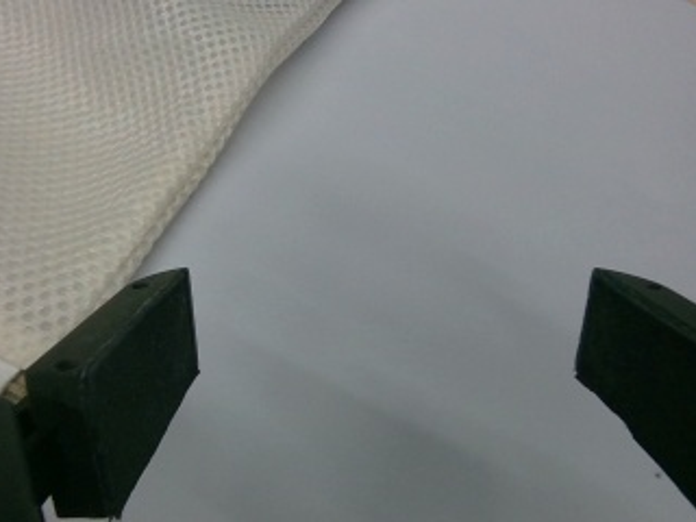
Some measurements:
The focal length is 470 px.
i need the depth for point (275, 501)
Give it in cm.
10.7 centimeters
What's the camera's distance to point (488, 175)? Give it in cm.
18.0 centimeters
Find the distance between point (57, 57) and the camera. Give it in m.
0.166 meters
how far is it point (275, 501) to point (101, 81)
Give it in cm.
14.7 centimeters
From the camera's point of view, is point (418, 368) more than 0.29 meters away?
No
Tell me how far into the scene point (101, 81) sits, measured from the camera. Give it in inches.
6.4 inches
